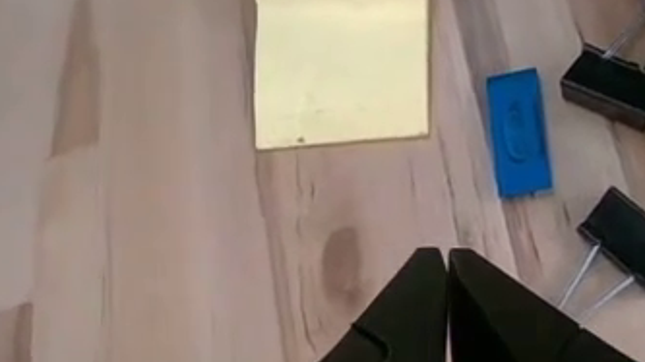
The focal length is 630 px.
[request] open gripper how much for the small blue block at x=512, y=88?
[reply] 1.9 cm
[request] What distance is the small blue block at x=512, y=88 from the camera at?
[reply] 23.5 cm
